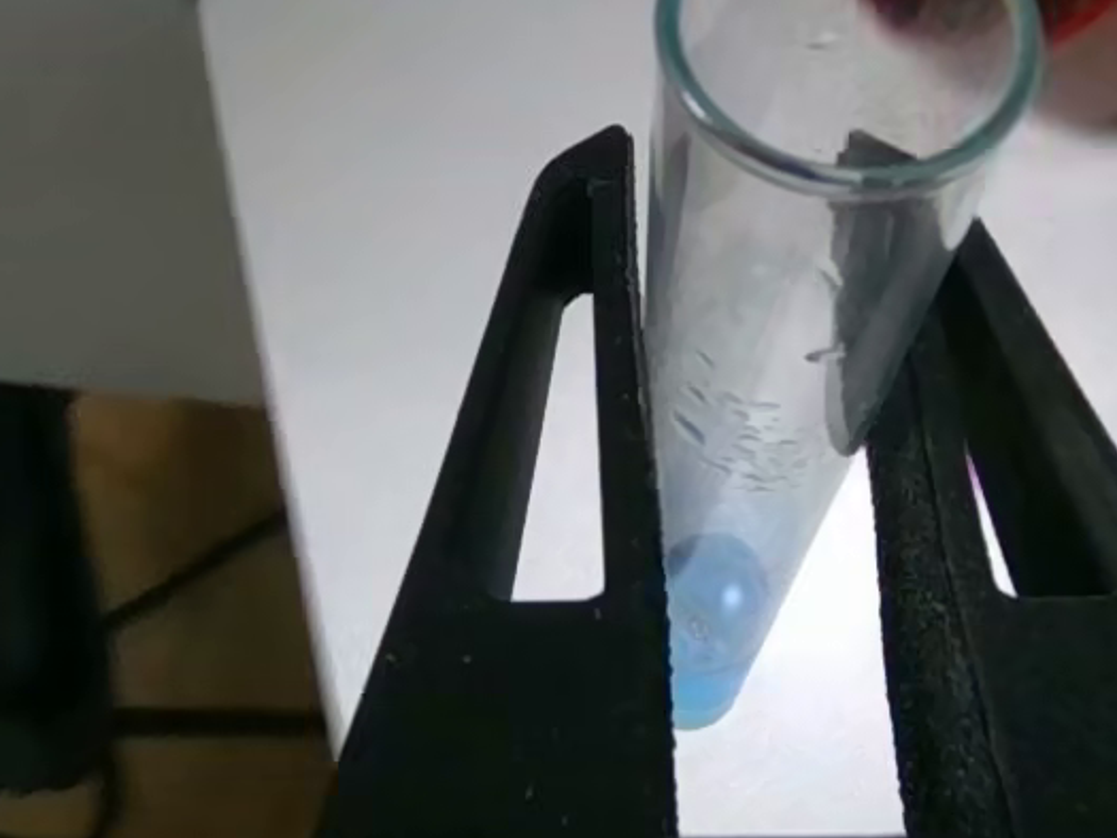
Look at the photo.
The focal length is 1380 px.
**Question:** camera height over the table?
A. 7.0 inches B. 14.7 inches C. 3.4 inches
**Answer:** B.

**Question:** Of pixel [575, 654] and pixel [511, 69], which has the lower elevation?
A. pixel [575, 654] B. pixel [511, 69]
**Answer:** B.

